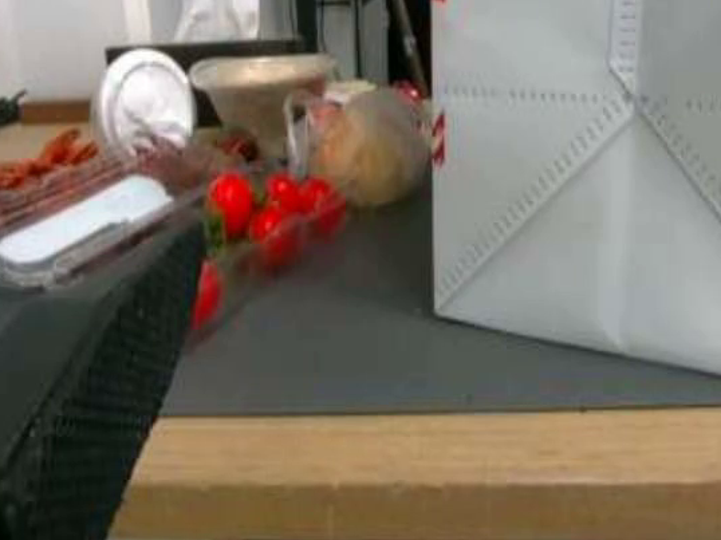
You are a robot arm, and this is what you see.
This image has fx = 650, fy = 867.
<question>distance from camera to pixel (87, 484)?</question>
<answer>3.4 in</answer>
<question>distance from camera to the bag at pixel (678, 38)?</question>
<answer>9.9 in</answer>
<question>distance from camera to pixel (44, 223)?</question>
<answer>16.9 in</answer>
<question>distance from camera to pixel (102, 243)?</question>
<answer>15.4 in</answer>
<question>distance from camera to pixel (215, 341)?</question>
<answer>13.4 in</answer>
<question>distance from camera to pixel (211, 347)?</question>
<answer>13.1 in</answer>
